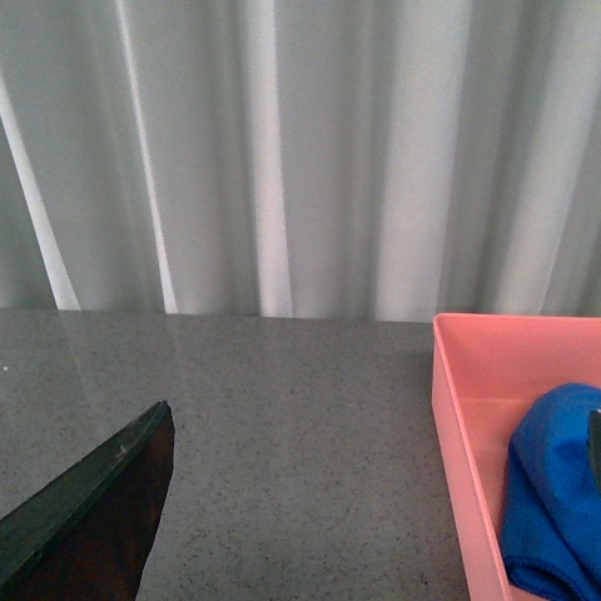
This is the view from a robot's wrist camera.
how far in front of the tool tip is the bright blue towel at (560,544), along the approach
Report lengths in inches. 5.7in.
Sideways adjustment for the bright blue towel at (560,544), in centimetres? Right: 15.6cm.
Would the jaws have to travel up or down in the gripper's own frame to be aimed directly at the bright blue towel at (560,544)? Down.
